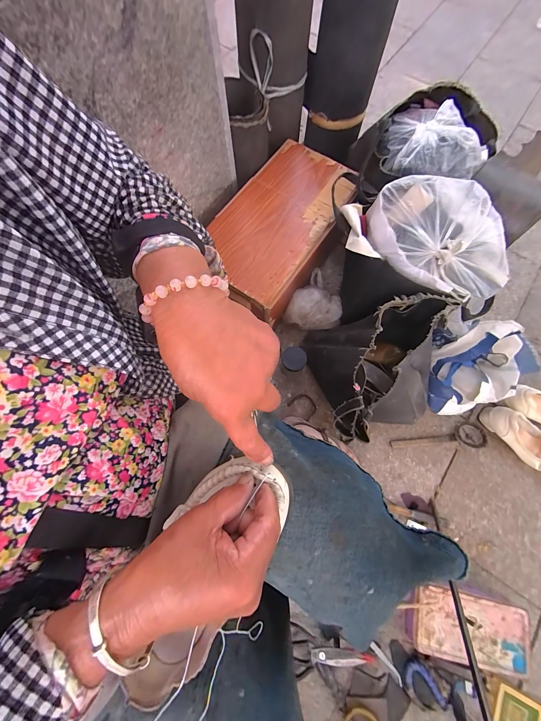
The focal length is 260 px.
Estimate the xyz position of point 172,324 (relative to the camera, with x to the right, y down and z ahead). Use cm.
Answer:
(-6.6, -2.4, 17.7)

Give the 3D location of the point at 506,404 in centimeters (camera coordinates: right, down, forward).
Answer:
(59.2, 11.1, 66.0)

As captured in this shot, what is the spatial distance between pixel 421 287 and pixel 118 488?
60.9 cm

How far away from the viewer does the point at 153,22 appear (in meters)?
0.374

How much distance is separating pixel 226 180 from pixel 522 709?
1325mm

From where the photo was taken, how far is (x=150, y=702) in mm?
221

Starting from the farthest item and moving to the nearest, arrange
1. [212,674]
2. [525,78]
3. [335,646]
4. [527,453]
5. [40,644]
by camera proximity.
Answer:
[525,78]
[527,453]
[335,646]
[212,674]
[40,644]

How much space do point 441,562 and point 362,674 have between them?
0.508 m

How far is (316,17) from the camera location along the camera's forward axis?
133.8 centimetres

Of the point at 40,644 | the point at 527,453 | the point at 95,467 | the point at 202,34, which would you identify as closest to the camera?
the point at 40,644

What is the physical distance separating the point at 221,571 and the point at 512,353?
2.445 feet

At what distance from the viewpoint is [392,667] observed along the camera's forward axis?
53.8cm

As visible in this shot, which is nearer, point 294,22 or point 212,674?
point 212,674

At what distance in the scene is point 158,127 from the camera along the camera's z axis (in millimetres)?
461

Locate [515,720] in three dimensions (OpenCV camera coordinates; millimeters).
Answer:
(481, 707, 517)

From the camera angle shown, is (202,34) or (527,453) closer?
(202,34)

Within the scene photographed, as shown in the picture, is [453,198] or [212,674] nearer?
[212,674]

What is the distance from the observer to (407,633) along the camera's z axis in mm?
567

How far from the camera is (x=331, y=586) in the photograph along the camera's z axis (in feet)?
0.783

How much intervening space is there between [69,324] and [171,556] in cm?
16.4

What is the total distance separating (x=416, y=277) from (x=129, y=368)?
0.562 metres

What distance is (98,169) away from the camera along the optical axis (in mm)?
198

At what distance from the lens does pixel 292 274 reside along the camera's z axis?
61.7 centimetres
